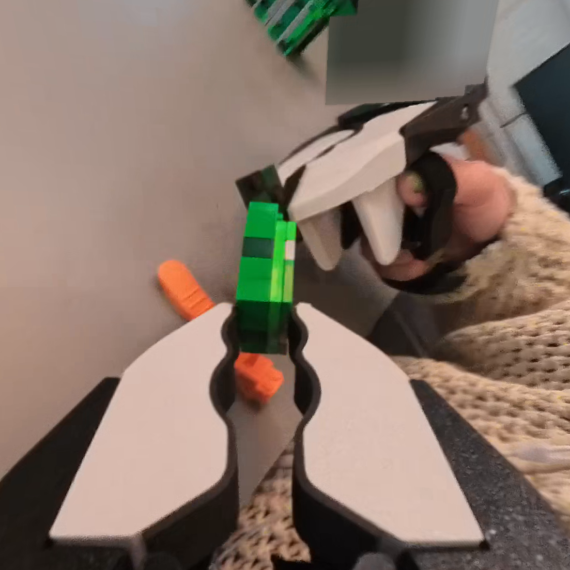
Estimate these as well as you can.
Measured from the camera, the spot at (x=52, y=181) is 6 inches away.
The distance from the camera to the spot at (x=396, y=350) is 13 inches.
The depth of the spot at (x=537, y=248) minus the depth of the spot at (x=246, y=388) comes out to 3 inches.
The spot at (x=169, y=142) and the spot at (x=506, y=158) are 160 inches apart.
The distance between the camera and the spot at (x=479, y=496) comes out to 3 inches.
